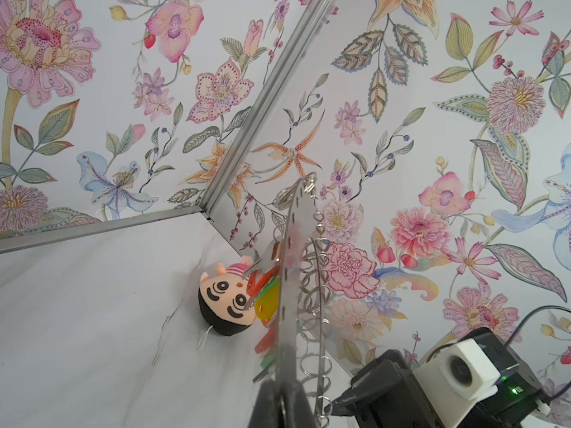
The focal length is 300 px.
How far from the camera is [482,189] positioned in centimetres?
63.2

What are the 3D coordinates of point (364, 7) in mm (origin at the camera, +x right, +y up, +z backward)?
(173, 423, -690)

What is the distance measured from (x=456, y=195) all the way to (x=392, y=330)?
0.335m

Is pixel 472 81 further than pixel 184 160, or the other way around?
pixel 184 160

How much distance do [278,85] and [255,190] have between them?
10.39 inches

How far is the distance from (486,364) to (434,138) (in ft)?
1.728

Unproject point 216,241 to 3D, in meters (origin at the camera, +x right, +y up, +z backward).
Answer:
(-0.183, -0.069, -0.797)

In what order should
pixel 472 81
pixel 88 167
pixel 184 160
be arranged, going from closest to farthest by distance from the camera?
pixel 88 167
pixel 472 81
pixel 184 160

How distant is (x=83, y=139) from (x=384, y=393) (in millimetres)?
572

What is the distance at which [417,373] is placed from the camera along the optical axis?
29.2cm

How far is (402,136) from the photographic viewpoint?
686 millimetres

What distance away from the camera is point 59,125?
476 millimetres

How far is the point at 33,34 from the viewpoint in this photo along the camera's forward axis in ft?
1.249

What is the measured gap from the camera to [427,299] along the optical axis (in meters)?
0.705

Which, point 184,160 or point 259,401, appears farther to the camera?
point 184,160

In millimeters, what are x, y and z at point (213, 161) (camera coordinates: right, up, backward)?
(-199, 134, -839)

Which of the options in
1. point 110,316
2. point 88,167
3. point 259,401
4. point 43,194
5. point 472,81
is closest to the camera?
point 259,401

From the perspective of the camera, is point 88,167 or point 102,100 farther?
point 88,167

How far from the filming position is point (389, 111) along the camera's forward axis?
0.693 meters

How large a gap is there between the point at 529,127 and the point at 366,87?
0.324m

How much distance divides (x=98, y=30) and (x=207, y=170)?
1.421 feet

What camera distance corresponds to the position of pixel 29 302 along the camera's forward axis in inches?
16.97

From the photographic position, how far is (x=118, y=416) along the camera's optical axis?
0.392 meters
